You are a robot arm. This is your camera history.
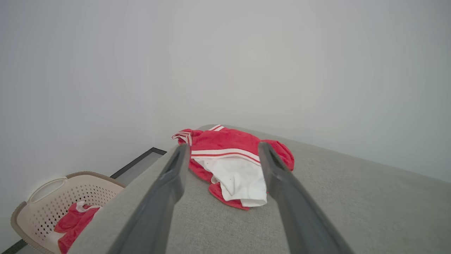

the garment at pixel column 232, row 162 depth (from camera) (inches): 11
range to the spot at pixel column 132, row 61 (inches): 27
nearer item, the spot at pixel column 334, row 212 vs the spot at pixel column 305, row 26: spot at pixel column 334, row 212
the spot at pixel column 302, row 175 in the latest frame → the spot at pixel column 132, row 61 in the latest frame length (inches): 28
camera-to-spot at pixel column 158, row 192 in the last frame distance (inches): 3
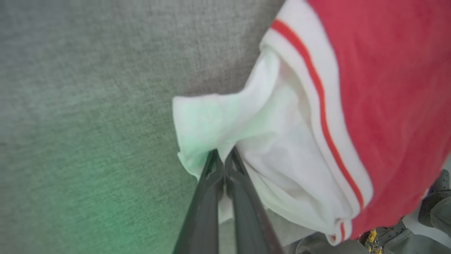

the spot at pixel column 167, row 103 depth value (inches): 3
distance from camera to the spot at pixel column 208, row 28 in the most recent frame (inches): 3
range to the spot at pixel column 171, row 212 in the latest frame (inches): 4
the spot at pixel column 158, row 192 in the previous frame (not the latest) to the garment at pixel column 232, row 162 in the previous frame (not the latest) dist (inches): 9
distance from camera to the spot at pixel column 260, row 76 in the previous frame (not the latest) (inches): 25
